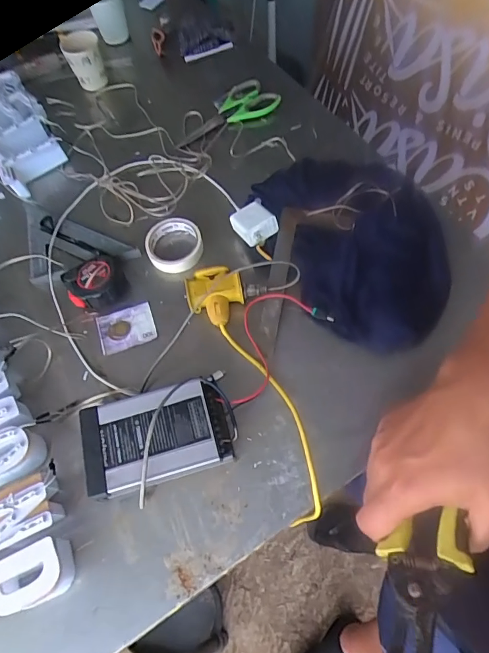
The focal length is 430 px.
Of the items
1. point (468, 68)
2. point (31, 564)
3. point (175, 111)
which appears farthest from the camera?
point (468, 68)

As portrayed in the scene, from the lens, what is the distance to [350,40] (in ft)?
3.988

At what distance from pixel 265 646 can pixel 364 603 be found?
276mm

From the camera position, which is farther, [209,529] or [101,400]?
[101,400]

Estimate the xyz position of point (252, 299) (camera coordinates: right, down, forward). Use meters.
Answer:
(0.012, -0.040, 0.654)

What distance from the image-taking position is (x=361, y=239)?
657mm

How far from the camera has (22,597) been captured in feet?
1.559

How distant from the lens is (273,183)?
0.746 m

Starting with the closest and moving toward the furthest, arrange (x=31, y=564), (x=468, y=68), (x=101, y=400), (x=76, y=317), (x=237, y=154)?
(x=31, y=564) → (x=101, y=400) → (x=76, y=317) → (x=237, y=154) → (x=468, y=68)

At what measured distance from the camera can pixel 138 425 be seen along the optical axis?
21.38 inches

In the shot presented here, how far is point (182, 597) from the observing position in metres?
0.502

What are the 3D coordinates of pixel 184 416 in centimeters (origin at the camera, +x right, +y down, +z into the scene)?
(-7.5, 11.3, 54.1)

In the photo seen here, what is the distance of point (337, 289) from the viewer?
63.3cm

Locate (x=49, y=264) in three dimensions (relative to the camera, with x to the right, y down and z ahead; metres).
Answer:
(-0.320, -0.102, 0.707)

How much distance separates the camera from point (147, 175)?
78.8 centimetres

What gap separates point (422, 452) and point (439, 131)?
1.310 meters

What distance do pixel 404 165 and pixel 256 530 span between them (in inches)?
52.22

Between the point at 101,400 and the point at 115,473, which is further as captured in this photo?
the point at 101,400

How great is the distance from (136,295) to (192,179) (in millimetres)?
270

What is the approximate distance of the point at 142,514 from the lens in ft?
1.797

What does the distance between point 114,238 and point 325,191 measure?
0.390 m

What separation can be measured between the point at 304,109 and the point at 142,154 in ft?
1.128
